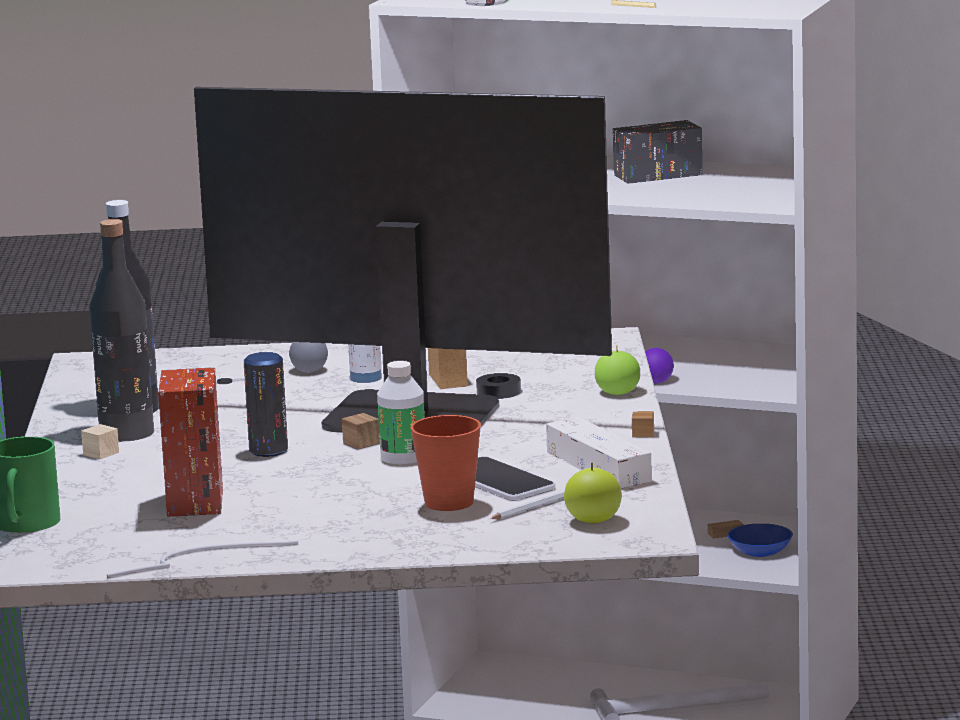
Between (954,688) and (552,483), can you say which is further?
(954,688)

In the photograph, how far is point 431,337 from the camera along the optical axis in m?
4.428

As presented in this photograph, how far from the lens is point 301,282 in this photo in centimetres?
445.8

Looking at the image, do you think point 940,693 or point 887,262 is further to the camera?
point 887,262

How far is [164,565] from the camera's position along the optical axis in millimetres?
3934

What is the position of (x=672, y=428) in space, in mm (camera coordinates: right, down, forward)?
(325, 116, 5444)

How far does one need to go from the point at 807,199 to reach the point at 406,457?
0.964 metres

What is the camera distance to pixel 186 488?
410.6cm

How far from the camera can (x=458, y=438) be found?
13.310 ft

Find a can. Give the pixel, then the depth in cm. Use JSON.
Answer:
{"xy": [265, 404], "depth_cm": 430.6}

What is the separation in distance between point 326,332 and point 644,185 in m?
0.860

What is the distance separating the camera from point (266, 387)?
14.105 feet

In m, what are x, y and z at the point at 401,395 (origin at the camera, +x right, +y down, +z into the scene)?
(-0.104, 0.047, 4.256)

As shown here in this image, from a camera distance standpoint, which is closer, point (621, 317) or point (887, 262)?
point (621, 317)

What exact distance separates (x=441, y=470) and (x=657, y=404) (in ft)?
1.683

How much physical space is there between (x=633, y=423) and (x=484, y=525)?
0.384 meters

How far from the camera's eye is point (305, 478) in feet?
13.909

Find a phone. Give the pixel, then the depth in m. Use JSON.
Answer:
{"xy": [509, 480], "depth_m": 4.175}

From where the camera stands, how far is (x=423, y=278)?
4.405m
